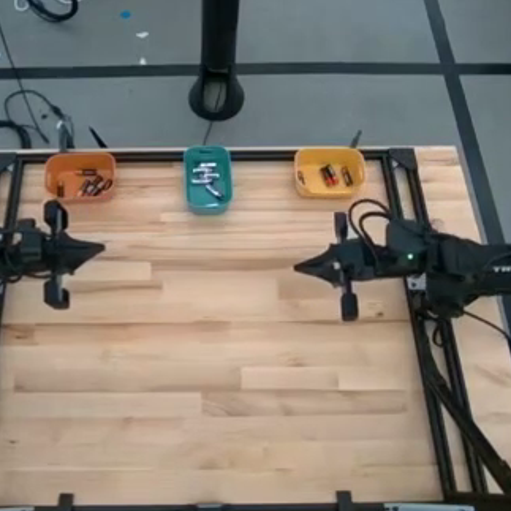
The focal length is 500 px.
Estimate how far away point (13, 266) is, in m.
0.86
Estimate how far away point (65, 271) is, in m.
0.86
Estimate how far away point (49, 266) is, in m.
0.85
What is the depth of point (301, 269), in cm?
89.1
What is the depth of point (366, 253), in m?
0.82
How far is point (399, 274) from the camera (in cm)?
84.4
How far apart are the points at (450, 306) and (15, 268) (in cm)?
77.3
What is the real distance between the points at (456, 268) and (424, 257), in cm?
5.2
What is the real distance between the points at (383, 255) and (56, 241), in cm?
56.1
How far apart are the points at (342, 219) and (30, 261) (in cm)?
53.4
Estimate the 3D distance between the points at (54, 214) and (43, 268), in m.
0.10
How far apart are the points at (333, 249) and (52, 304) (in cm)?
48.3
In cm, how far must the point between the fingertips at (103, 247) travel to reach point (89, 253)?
2.7
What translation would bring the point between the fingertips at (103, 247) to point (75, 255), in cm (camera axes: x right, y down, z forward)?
-4.6, 1.3, -1.4
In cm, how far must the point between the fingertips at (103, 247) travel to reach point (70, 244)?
5.6
